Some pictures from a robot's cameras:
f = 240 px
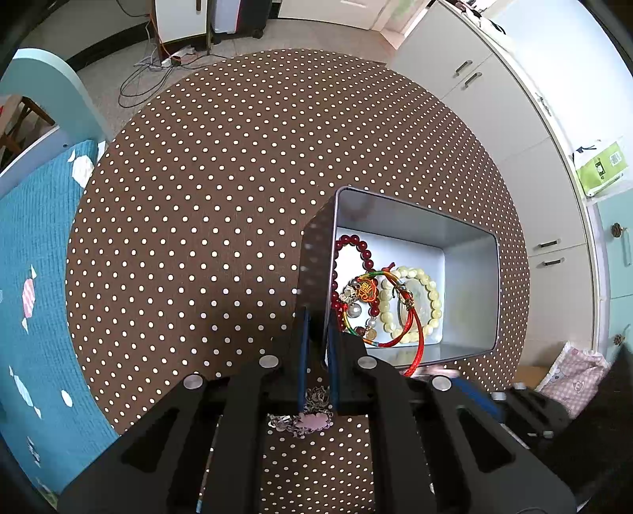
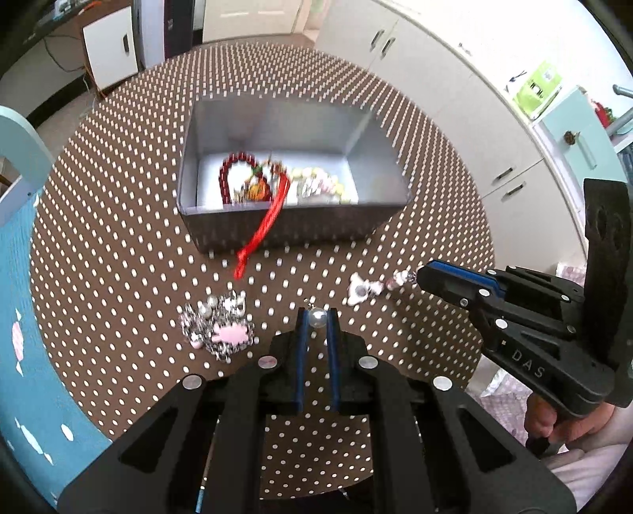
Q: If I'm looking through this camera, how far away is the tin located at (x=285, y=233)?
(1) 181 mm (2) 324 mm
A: (1)
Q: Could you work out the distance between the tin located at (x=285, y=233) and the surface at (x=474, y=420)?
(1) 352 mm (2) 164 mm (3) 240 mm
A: (2)
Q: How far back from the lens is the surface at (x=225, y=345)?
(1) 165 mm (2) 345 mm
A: (1)
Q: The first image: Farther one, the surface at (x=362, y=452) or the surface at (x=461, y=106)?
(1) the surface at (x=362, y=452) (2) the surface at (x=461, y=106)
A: (2)
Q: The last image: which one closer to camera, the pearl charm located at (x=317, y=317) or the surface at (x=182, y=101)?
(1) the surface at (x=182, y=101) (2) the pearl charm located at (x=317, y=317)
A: (2)
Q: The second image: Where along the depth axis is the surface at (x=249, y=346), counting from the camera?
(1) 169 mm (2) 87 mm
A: (1)
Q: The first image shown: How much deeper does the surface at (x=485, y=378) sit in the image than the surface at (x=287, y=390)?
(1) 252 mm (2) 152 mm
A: (2)
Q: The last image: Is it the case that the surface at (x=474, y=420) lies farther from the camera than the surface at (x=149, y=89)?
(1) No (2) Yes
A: (1)
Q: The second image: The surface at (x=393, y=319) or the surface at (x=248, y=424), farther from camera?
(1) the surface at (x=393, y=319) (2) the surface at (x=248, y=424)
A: (1)
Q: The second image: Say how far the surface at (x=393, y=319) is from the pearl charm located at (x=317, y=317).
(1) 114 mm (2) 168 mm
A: (1)
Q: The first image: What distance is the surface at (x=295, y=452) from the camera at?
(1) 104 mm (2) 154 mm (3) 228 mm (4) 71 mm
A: (2)
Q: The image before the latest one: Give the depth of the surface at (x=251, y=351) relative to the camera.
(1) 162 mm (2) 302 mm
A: (1)
